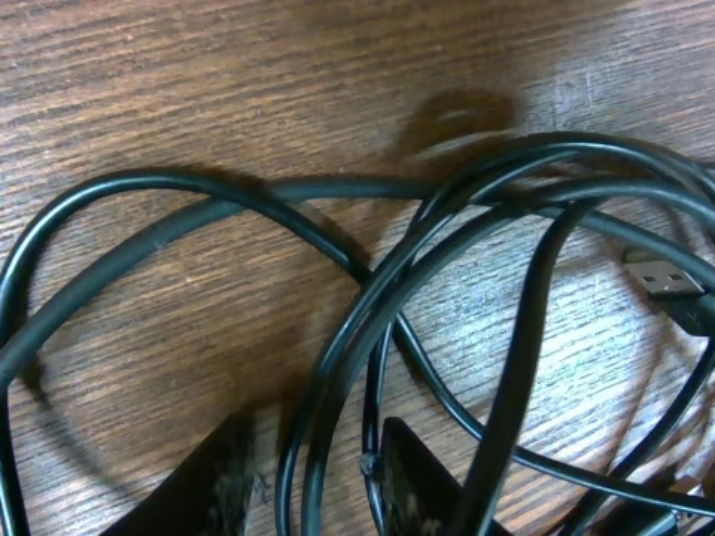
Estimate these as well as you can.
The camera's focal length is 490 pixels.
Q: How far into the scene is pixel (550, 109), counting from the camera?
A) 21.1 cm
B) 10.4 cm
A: B) 10.4 cm
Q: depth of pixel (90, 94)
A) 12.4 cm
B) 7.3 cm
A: B) 7.3 cm
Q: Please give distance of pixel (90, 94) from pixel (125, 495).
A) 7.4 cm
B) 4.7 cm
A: A) 7.4 cm
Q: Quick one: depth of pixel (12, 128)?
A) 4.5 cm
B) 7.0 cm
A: B) 7.0 cm
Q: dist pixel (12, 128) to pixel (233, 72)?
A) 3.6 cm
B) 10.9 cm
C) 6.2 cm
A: A) 3.6 cm
